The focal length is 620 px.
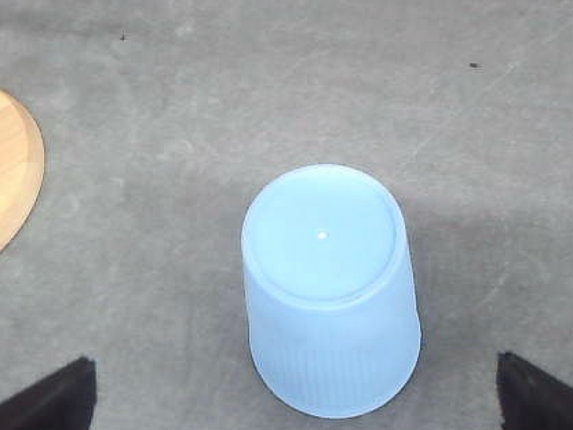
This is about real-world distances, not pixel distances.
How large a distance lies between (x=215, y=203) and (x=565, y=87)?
0.699ft

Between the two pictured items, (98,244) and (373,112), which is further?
(373,112)

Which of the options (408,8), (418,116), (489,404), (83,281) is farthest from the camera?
(408,8)

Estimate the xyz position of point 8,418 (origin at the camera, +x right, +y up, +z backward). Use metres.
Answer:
(-0.043, -0.031, -0.097)

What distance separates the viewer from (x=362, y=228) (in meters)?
0.212

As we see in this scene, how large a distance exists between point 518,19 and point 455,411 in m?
0.246

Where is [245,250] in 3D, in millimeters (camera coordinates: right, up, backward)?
(-14, -12, -212)

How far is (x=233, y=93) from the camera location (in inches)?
15.14

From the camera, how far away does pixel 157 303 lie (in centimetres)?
32.3

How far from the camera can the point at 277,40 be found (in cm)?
40.1

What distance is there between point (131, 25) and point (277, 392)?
265 millimetres

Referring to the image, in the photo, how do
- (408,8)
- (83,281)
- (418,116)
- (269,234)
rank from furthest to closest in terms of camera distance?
(408,8), (418,116), (83,281), (269,234)

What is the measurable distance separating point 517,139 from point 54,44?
11.77 inches

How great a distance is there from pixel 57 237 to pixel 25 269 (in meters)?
0.023

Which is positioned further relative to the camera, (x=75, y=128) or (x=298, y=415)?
(x=75, y=128)

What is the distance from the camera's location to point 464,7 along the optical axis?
1.309 feet

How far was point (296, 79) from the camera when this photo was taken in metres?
0.385

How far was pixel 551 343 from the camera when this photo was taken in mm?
293

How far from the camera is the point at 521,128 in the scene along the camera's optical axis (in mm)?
352

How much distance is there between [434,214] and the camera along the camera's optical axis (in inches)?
13.05

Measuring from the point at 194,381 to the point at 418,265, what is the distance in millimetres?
126

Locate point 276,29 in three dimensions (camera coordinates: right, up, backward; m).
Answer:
(-0.007, 0.120, -0.406)

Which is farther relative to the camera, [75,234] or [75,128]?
[75,128]
